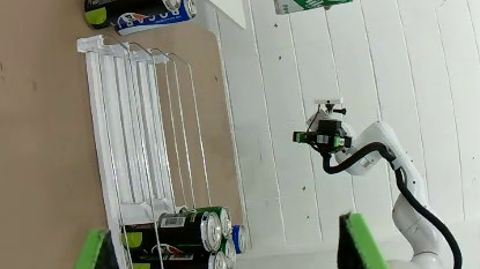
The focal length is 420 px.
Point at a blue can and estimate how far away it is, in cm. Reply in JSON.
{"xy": [128, 23], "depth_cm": 61.3}
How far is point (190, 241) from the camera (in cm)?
53.2
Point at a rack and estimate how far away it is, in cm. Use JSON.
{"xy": [141, 116], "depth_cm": 69.9}
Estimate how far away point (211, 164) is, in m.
1.027
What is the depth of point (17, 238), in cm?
38.6
